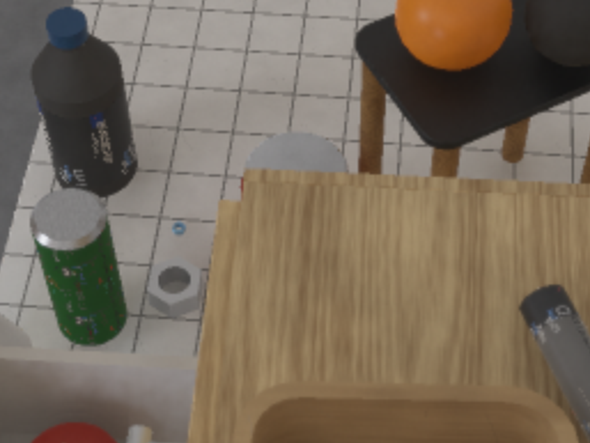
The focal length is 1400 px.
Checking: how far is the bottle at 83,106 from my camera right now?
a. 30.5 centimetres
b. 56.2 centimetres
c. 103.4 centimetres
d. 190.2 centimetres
c

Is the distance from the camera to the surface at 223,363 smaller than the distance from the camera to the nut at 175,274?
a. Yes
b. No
a

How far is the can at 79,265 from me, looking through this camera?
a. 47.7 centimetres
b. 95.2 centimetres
b

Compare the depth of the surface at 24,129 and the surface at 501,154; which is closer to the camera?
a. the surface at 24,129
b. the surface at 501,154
b

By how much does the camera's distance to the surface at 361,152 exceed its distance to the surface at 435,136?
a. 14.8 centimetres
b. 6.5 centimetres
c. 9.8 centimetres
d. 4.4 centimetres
a

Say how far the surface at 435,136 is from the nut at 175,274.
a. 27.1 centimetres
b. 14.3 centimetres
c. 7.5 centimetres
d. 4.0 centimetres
a

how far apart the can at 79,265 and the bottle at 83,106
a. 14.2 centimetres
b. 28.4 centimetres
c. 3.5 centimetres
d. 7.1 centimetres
a

